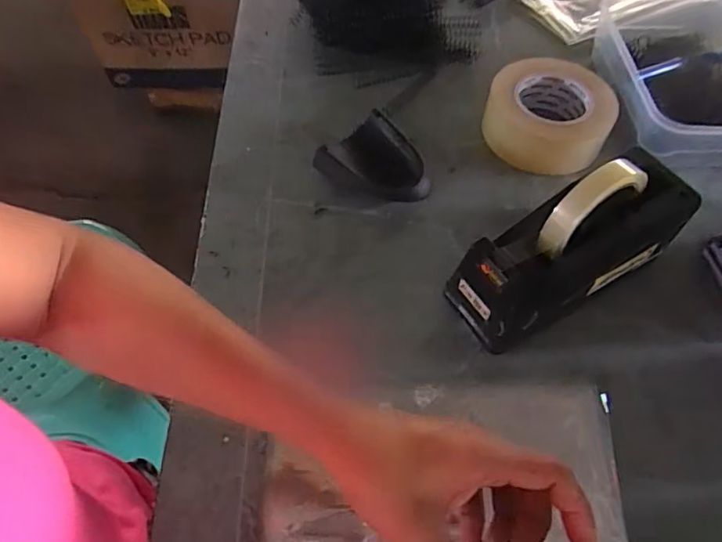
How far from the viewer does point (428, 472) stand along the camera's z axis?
255mm

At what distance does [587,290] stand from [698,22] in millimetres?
486

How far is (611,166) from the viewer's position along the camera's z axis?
0.427 metres

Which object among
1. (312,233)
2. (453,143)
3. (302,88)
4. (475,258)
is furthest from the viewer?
(302,88)

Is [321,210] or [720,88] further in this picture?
[720,88]

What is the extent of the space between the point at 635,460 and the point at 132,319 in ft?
1.264

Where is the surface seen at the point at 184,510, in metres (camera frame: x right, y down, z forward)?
(-0.130, 0.177, 0.405)

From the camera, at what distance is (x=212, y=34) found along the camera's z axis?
157.1 centimetres

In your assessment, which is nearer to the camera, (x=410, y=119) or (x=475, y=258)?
(x=475, y=258)

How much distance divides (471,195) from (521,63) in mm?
179

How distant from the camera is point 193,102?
1812 millimetres

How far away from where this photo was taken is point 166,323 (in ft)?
0.958

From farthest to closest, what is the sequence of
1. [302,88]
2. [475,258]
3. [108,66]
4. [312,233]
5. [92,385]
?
1. [108,66]
2. [92,385]
3. [302,88]
4. [312,233]
5. [475,258]

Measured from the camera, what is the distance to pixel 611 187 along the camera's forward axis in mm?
420

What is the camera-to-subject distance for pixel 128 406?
76.1cm

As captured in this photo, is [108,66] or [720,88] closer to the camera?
[720,88]

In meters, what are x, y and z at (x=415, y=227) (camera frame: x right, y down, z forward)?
(0.054, -0.043, 0.541)

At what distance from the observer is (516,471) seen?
0.258 m

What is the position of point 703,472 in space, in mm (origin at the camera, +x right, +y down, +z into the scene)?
(263, 155, 421)

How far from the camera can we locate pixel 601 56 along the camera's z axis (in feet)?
2.280

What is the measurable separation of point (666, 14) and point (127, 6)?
1413 mm

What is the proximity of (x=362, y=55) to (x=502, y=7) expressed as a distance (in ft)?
0.764

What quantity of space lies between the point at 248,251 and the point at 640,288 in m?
0.375
